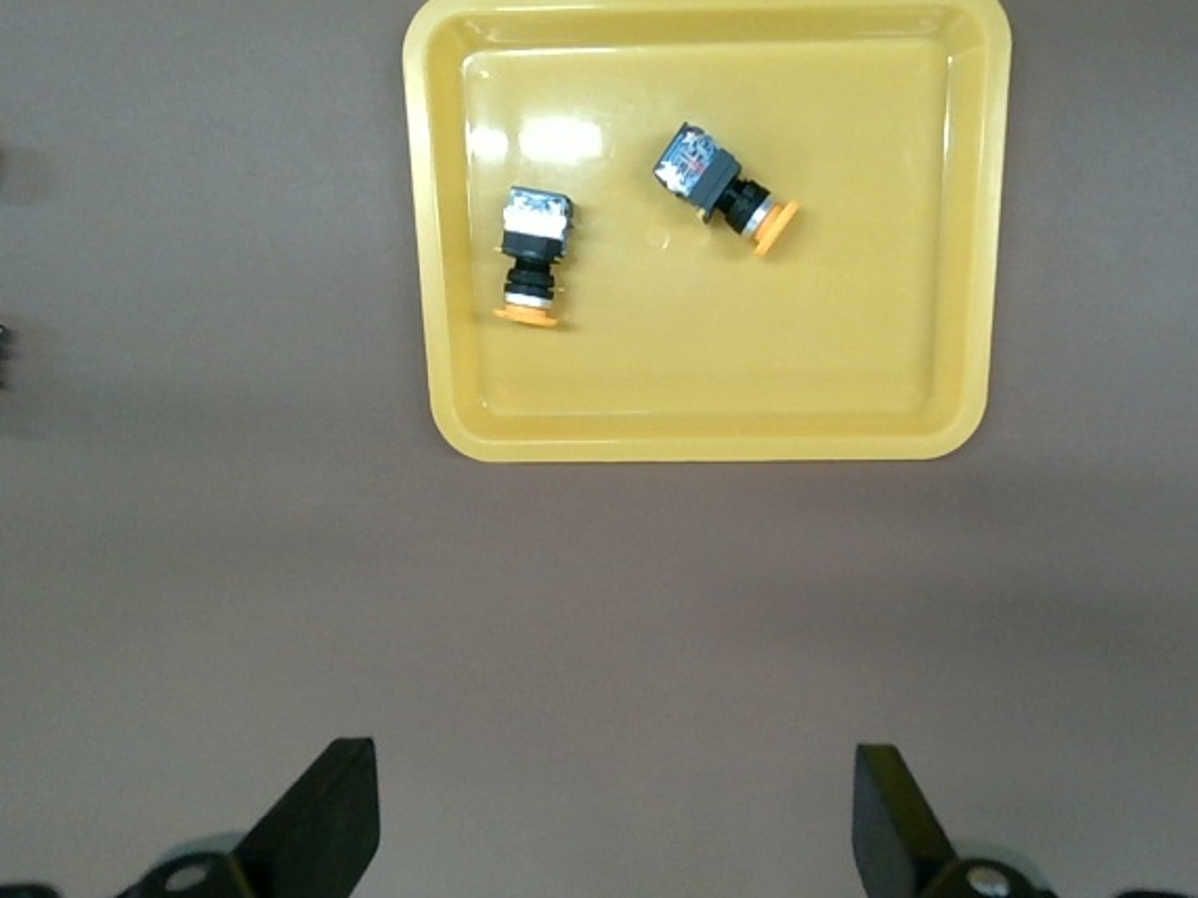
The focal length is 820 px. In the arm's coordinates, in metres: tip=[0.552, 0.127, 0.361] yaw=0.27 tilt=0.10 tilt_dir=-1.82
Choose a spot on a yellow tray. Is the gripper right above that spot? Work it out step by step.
Yellow tray: at (854, 91)
Spot straight below the gripper: (680, 452)
Offset right in the image ≈ 0.102 m
Offset up in the image ≈ 0.211 m
Image right, in the arm's axes = (cos(yaw), sin(yaw)) = (cos(0.27), sin(0.27)) = (0.964, 0.267)
Image up, in the arm's axes = (-sin(yaw), cos(yaw)) = (-0.267, 0.964)
Move = offset right · image right + offset up · image up = 0.102 · (0.964, 0.267) + 0.211 · (-0.267, 0.964) = (0.042, 0.231) m
Goal = tip + move = (0.552, 0.127) + (0.042, 0.231) = (0.594, 0.358) m
Distance to move = √(0.042² + 0.231²) = 0.235 m
Lined up (within 0.02 m)? 0.235 ≥ 0.02, so no
